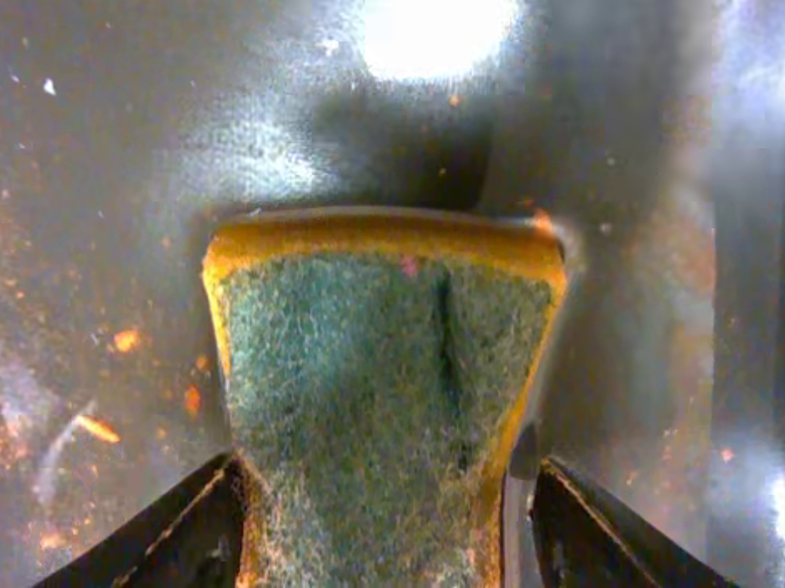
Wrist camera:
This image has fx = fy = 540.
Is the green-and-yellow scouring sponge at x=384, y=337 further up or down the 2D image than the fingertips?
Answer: In the 2D image, the green-and-yellow scouring sponge at x=384, y=337 appears further up.
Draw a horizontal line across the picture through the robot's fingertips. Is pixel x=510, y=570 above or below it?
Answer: Pixel x=510, y=570 appears below the robot's fingertips in the picture.
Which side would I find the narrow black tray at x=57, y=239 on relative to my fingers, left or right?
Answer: I'm going with left.
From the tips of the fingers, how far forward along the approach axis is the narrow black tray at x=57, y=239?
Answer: Something like 0.7 in.
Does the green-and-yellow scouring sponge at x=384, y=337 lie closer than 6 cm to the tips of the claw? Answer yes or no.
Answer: yes
